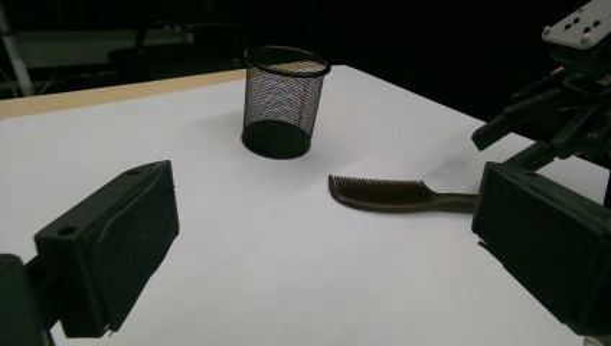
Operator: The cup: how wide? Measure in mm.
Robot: I'd estimate 77 mm.
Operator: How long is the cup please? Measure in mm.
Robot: Approximately 128 mm.
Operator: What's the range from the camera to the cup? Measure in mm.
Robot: The depth is 338 mm.
